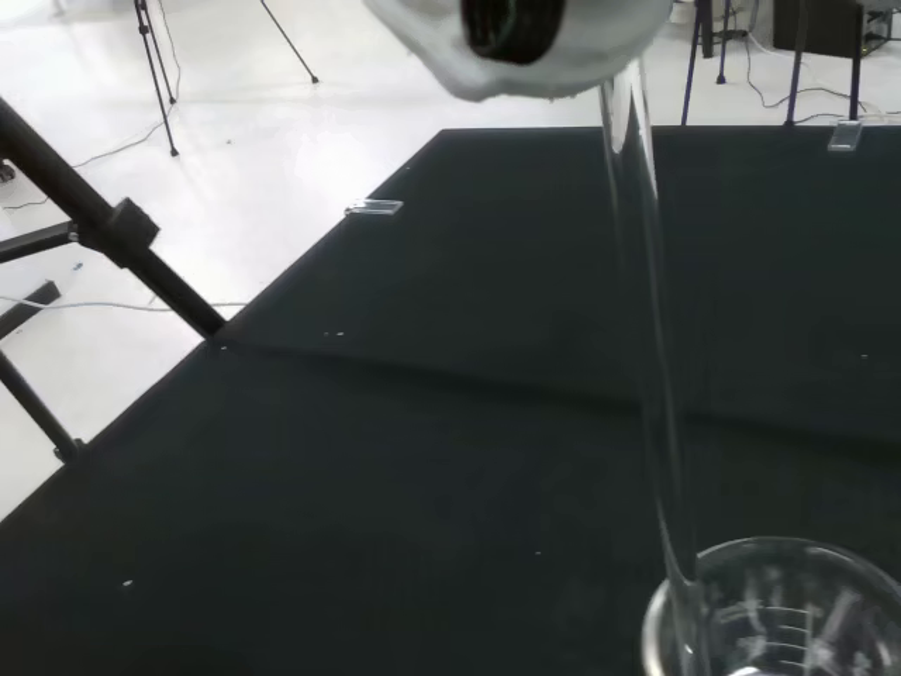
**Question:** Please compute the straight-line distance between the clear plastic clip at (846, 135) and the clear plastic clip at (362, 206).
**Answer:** Straight-line distance, the clear plastic clip at (846, 135) to the clear plastic clip at (362, 206): 36.4 centimeters.

